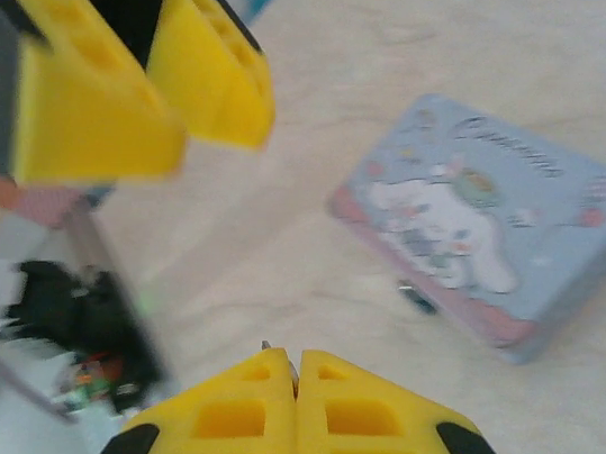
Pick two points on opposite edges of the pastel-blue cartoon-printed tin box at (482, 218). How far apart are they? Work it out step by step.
Physical size ~ 12.8 cm
Edges: (420, 293), (547, 142)
Apparent size = sqrt((547 - 420)**2 + (293 - 142)**2) = 197 px
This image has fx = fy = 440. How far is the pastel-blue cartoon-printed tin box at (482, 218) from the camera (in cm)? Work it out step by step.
Distance from the camera = focal length * physical size / apparent size = 440 * 12.8 / 197 = 28.6 cm
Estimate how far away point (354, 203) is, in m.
0.348
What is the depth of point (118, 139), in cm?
10.2
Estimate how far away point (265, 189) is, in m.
0.520
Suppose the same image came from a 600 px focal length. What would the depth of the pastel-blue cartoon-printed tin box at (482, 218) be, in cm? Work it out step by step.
Distance from the camera = focal length * physical size / apparent size = 600 * 12.8 / 197 = 39.0 cm
